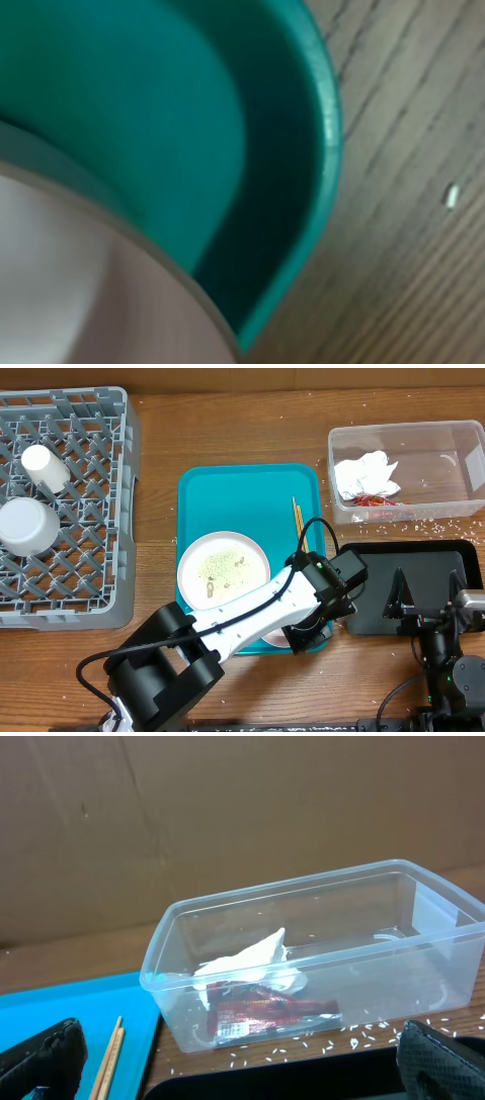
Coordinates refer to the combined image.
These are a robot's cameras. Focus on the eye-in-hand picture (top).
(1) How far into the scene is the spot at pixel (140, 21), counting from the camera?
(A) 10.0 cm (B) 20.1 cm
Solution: (A) 10.0 cm
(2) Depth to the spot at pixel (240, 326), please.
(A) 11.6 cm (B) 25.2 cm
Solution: (A) 11.6 cm
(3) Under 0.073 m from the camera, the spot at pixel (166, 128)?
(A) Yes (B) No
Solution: (B) No
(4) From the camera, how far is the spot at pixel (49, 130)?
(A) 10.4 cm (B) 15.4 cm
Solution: (A) 10.4 cm
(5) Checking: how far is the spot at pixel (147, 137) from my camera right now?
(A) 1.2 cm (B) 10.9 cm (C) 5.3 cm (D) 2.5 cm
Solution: (B) 10.9 cm
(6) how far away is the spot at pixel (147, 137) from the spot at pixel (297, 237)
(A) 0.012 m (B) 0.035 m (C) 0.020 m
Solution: (B) 0.035 m
